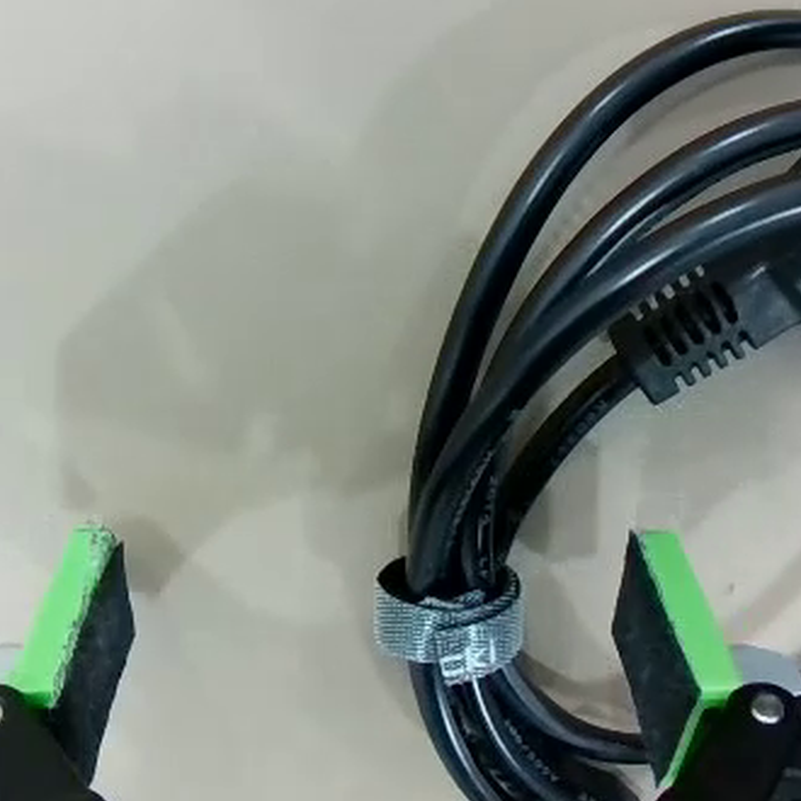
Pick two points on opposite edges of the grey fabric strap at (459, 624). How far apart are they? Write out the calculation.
Actual size ≈ 2.5 cm
Endpoints: (375, 619), (523, 629)
Size in pixels = √((523 - 375)² + (629 - 619)²) = 148 px
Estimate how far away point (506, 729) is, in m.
0.14
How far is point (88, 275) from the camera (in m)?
0.14
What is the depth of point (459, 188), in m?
0.14
